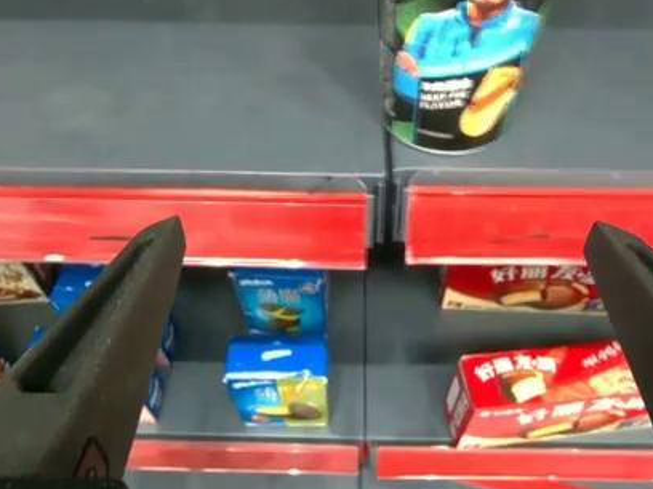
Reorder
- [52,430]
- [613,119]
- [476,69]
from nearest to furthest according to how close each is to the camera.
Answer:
[52,430], [476,69], [613,119]

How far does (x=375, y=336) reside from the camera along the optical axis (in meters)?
0.65

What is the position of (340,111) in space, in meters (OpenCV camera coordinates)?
(0.008, -0.076, 0.300)

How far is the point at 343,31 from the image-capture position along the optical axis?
348mm

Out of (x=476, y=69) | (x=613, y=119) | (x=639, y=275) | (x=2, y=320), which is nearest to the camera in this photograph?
(x=639, y=275)

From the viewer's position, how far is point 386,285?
69.2 centimetres

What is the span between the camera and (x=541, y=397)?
0.50 meters

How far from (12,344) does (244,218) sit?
18.84 inches

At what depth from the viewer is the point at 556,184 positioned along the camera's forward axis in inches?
10.77

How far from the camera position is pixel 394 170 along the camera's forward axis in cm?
27.7

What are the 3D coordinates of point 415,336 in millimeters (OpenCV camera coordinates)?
(112, 115, 647)

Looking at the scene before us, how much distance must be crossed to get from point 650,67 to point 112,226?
33.0 centimetres

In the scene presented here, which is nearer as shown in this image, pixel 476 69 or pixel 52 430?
pixel 52 430

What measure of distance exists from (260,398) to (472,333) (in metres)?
0.28

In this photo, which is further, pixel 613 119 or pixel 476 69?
pixel 613 119

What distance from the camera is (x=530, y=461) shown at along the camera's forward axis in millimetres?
570

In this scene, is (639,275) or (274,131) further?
(274,131)

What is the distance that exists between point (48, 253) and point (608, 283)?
10.42 inches

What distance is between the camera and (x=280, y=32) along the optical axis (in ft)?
1.14

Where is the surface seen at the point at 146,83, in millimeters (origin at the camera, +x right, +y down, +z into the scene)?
(-104, -93, 310)

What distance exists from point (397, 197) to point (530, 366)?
1.082 ft

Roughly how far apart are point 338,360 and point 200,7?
0.42 m

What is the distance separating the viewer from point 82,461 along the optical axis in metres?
0.08
